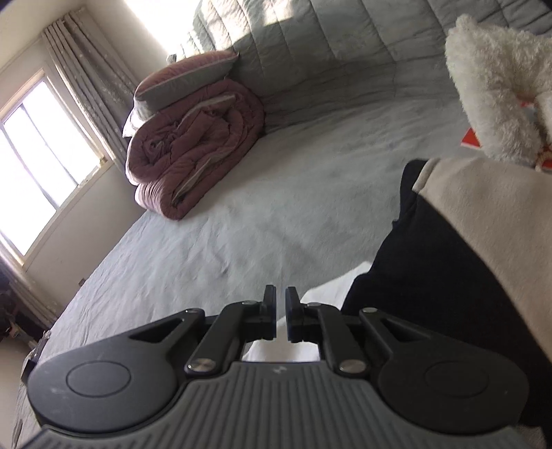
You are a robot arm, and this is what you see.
Distance between the surface at (73, 209) and the surface at (371, 19) please
~2511 mm.
Give the depth of the black garment @ (431, 276) relative to the camera.
~123 mm.
Calculate the distance from the black garment @ (431, 276) to the surface at (429, 265).
~8 mm.
What's the length of the vector from the surface at (259, 247) to the surface at (58, 270)?
~2454 mm.
I'd like to know the distance between the surface at (120, 101) and the surface at (413, 28).
~2355 mm.
